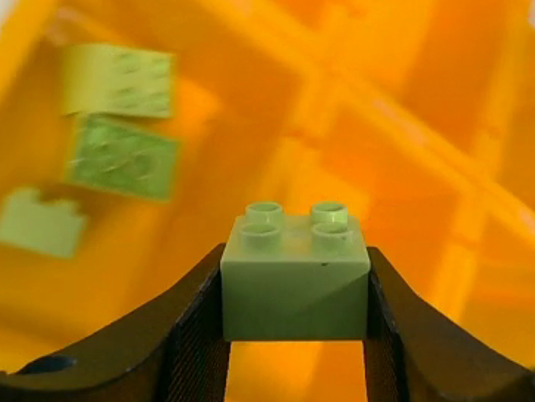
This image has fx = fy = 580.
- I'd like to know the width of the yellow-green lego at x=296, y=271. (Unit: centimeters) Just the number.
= 3.2
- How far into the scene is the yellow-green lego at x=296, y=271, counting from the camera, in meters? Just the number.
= 0.124
